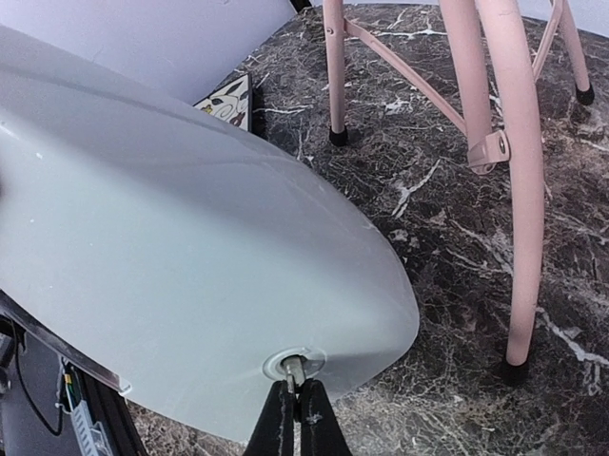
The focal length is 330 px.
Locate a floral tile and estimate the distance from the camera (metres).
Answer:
(230,100), 0.498 metres

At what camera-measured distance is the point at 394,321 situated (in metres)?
0.10

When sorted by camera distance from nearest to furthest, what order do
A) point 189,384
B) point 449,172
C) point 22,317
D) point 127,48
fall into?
point 22,317 < point 189,384 < point 449,172 < point 127,48

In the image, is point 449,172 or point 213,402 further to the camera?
point 449,172

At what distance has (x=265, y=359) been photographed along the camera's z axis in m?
0.09

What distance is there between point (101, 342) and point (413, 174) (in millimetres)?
270

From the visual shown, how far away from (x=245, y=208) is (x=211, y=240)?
13 millimetres

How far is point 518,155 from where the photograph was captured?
0.09 metres

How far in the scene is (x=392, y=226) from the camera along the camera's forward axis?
0.867 feet

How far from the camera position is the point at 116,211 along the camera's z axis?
6.1cm

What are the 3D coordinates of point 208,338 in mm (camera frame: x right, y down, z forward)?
(-24, 30, 84)

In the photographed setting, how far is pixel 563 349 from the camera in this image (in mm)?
153

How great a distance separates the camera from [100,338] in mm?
76

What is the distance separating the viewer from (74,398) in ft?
1.17

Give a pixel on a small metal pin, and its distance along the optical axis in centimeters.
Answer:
(293, 366), 9.1 centimeters

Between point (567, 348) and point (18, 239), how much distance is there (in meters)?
0.27

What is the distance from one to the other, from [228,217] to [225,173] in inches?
0.66

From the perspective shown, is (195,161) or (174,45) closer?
(195,161)

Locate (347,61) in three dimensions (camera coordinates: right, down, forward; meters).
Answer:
(0.074, -0.238, 0.417)
